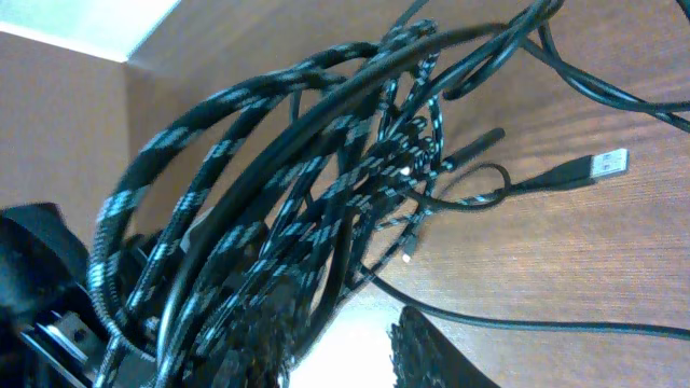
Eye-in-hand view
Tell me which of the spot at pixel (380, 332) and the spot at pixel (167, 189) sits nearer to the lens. the spot at pixel (380, 332)
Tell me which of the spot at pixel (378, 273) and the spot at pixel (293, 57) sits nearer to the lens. the spot at pixel (378, 273)
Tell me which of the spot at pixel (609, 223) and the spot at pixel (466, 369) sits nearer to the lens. the spot at pixel (466, 369)
